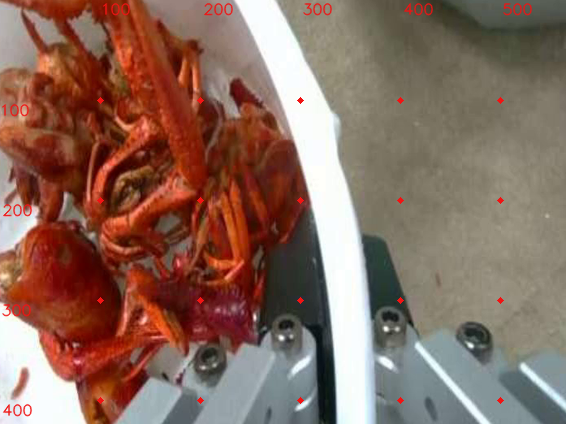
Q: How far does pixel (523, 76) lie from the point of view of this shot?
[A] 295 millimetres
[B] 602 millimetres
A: B
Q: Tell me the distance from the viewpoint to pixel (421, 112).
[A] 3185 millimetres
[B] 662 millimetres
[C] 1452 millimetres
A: B
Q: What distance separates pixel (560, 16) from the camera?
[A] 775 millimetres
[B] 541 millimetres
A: B
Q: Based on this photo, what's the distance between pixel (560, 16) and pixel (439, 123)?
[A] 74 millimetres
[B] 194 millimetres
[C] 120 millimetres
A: B
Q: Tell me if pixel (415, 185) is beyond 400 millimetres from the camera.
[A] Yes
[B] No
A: A
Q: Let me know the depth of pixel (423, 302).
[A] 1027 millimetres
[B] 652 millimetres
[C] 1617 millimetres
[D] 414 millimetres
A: B
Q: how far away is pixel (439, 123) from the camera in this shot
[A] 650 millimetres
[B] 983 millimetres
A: A
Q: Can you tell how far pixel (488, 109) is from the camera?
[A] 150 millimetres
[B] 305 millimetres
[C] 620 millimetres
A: C
